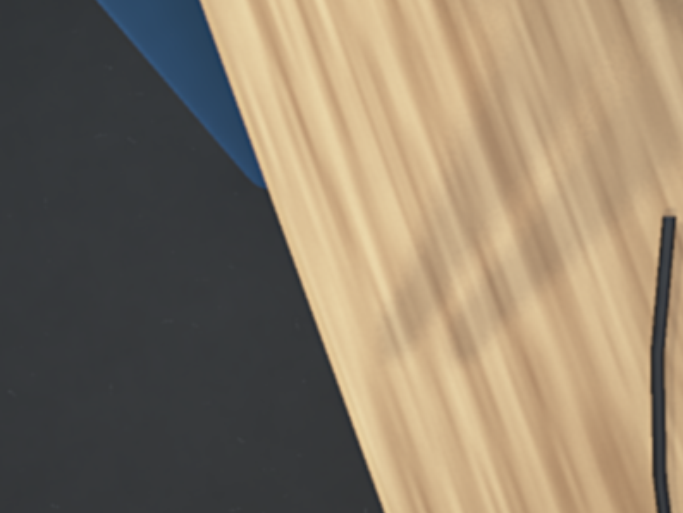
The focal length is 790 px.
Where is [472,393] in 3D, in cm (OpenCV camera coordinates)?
(3.1, 3.3, 18.9)

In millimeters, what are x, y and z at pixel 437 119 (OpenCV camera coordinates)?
(23, -33, 193)

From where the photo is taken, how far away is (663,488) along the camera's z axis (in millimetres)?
185

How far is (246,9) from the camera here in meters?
0.19

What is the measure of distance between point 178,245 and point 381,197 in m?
0.87

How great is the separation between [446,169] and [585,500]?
3.35 inches

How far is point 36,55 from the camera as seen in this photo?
104.9 centimetres

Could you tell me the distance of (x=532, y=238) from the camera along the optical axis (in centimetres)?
19.1

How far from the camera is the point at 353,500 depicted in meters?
1.02

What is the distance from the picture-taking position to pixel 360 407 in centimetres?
19.0

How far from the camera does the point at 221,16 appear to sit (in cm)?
19.4

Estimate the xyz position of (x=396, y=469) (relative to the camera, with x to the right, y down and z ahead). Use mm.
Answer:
(13, 51, 189)

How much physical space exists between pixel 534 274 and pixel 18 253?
96.9 cm

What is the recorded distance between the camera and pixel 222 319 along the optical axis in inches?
40.57

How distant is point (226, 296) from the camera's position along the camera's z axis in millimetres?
1032
